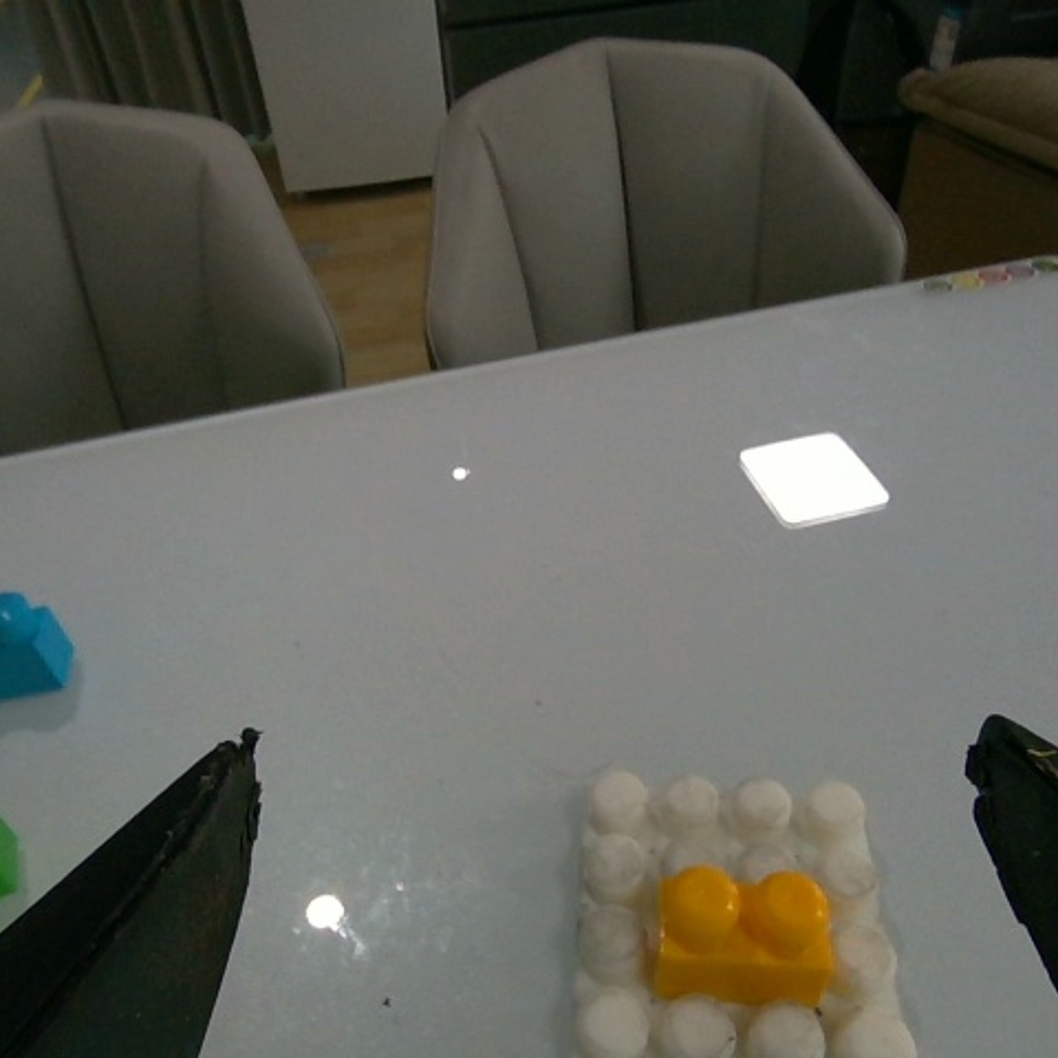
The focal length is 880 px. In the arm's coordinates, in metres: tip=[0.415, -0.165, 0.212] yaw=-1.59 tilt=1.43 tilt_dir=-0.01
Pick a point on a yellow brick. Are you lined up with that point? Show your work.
Yellow brick: pixel (746, 935)
Spot straight below the gripper: below the image
Gap right in the image ≈ 0.073 m
Gap up in the image ≈ 0.094 m
Image right, in the arm's axes = (cos(yaw), sin(yaw)) = (cos(-1.59), sin(-1.59)) = (-0.019, -1.000)
Image up, in the arm's axes = (-sin(yaw), cos(yaw)) = (1.000, -0.019)
Move = gap right × image right + gap up × image up = 0.073 × (-0.019, -1.000) + 0.094 × (1.000, -0.019) = (0.093, -0.075) m
New position = tip + move = (0.415, -0.165) + (0.093, -0.075) = (0.508, -0.240) m
Distance to move = √(0.093² + (-0.075)²) = 0.119 m
Lined up (within 0.02 m)? 0.119 ≥ 0.02, so no
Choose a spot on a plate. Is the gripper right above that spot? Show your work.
Plate: pixel (624, 940)
Spot straight below the gripper: below the image
Gap right in the image ≈ 0.033 m
Gap up in the image ≈ 0.108 m
Image right, in the arm's axes = (cos(yaw), sin(yaw)) = (cos(-1.59), sin(-1.59)) = (-0.019, -1.000)
Image up, in the arm's axes = (-sin(yaw), cos(yaw)) = (1.000, -0.019)
Move = gap right × image right + gap up × image up = 0.033 × (-0.019, -1.000) + 0.108 × (1.000, -0.019) = (0.107, -0.035) m
New position = tip + move = (0.415, -0.165) + (0.107, -0.035) = (0.522, -0.200) m
Distance to move = √(0.107² + (-0.035)²) = 0.113 m
Lined up (within 0.02 m)? 0.113 ≥ 0.02, so no
